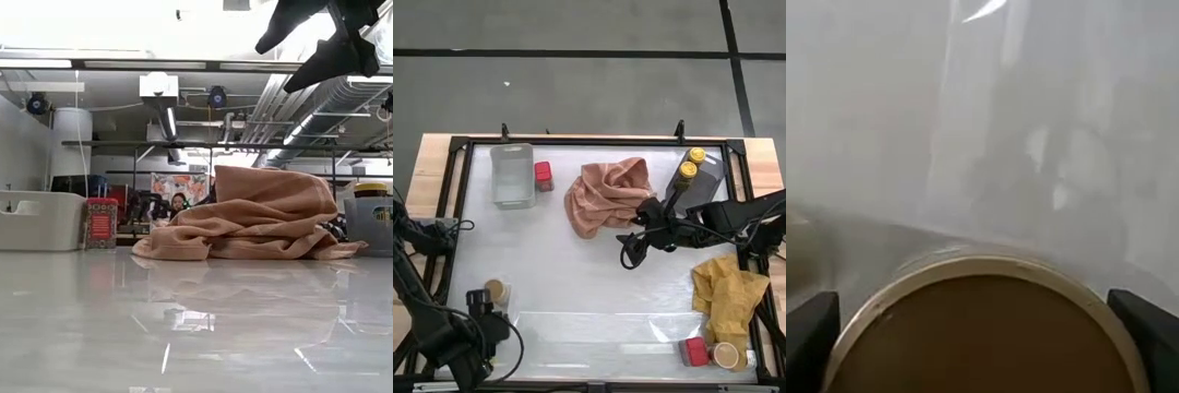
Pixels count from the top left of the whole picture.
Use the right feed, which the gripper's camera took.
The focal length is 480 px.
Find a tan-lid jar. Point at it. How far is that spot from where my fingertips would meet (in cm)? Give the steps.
Where the fingertips would meet: at (969, 318), depth ~ 11.0 cm
Tan-lid jar: at (981, 371), depth ~ 8.0 cm
Ahead = object depth - fingertip depth = 8.0 - 11.0 = -3.0 cm
Right of the fingertips ~ -0.1 cm
Down from the fingertips ~ 0.4 cm
Distance = sqrt(ahead**2 + right**2 + down**2) = sqrt((-3.0)**2 + (-0.1)**2 + 0.4**2) = 3.0 cm
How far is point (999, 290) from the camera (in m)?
0.081
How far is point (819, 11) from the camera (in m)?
0.208
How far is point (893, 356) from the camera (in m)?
0.082
